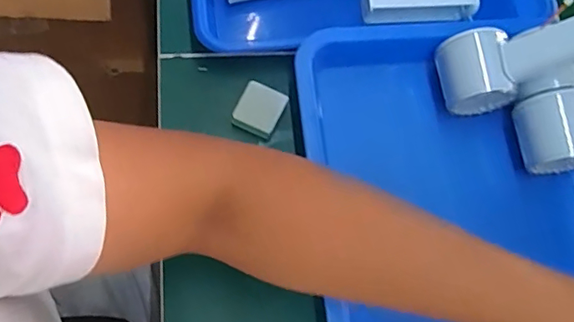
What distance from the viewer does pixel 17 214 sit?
7.48 inches

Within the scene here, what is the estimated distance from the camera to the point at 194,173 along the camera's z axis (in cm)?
27.7

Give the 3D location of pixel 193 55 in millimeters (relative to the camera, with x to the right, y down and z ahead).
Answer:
(-87, -98, 471)

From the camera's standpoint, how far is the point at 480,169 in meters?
0.487

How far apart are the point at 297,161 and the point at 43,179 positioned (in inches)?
5.98

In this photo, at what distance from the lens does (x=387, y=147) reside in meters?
0.506

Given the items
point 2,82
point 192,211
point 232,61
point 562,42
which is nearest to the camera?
point 2,82

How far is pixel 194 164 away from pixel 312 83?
0.216m

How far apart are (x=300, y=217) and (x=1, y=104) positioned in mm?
169

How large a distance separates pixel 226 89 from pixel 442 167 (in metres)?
0.216

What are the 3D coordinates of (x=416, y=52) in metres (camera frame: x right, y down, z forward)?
(0.116, -0.098, 0.484)

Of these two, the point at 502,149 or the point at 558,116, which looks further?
the point at 502,149

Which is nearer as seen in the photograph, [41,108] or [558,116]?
[41,108]

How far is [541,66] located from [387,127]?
0.439ft

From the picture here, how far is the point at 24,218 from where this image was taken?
192 mm

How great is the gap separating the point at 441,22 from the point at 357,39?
8.6cm

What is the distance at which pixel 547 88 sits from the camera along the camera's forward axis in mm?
446

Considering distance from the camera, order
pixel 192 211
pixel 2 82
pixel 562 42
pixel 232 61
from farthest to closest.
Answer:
pixel 232 61, pixel 562 42, pixel 192 211, pixel 2 82

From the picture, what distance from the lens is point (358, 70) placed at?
0.485 meters

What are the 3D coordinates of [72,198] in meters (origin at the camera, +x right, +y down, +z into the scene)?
(-0.092, 0.016, 0.208)

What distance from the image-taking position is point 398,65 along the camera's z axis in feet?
1.602

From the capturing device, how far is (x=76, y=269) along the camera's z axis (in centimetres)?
22.1

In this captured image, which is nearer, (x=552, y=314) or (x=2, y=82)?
(x=2, y=82)
